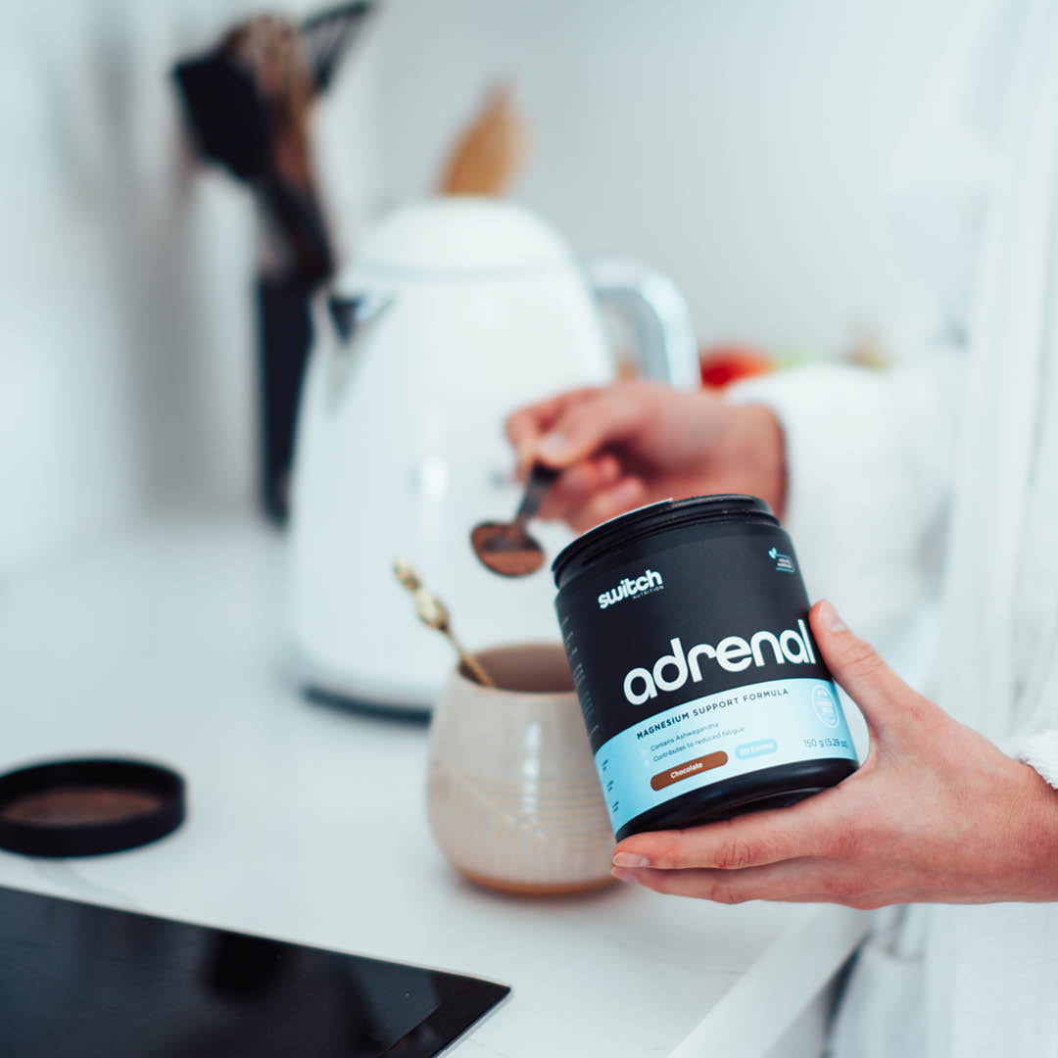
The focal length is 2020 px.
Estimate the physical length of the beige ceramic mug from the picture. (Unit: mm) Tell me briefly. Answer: Around 95mm, longest side.
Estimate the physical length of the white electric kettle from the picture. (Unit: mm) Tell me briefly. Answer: Around 242mm, longest side.
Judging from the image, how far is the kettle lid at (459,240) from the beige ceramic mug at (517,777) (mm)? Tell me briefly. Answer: The distance is about 292mm.
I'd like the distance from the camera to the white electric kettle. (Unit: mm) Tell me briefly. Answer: Its depth is about 931mm.
